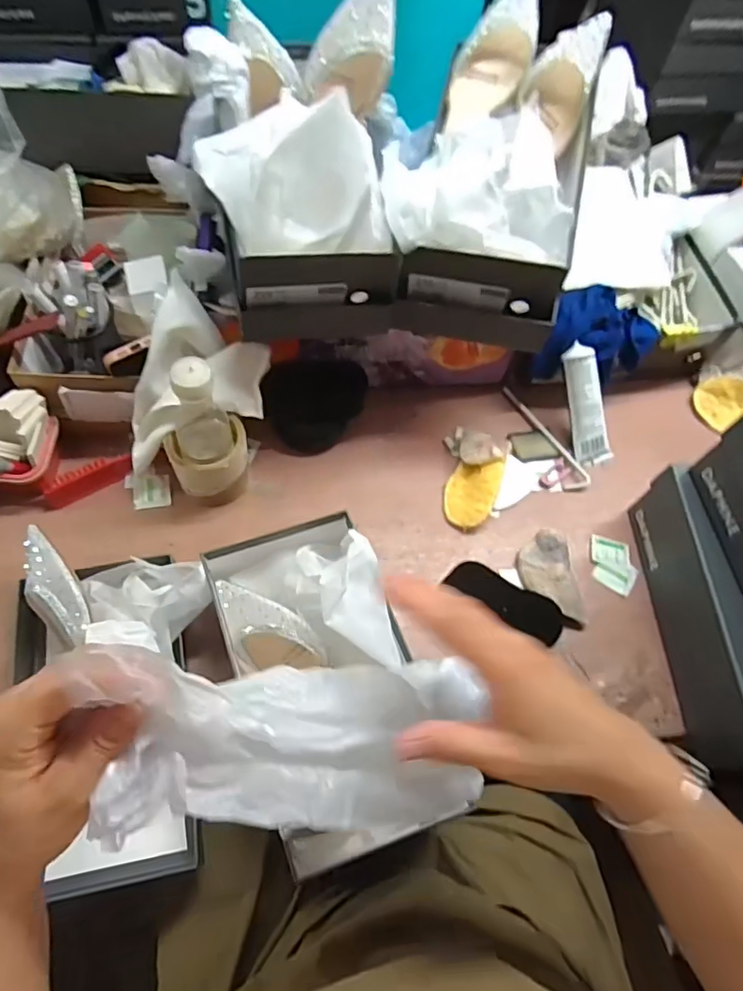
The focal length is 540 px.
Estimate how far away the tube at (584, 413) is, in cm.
67.3
